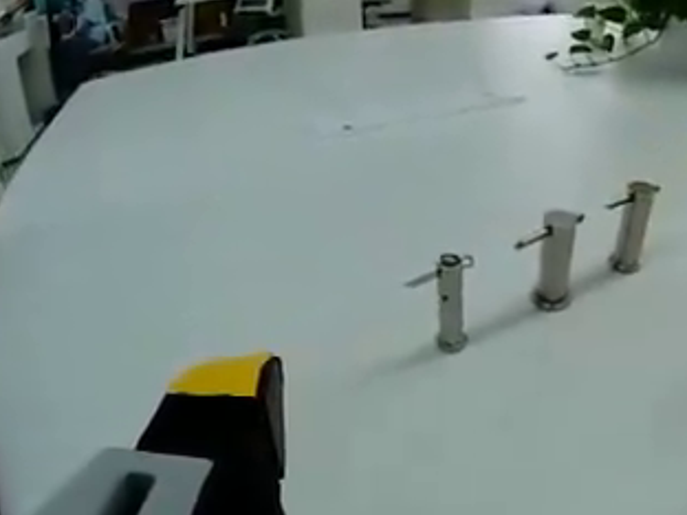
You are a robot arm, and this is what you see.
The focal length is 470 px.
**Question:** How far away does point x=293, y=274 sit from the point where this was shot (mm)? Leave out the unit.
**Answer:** 345

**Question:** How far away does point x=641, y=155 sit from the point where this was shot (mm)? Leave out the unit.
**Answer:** 424

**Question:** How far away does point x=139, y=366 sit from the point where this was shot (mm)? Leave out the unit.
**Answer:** 285

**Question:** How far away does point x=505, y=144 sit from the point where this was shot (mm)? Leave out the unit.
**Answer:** 475

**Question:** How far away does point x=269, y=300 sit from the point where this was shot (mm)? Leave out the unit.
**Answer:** 325

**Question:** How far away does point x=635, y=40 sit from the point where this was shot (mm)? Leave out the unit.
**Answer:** 659

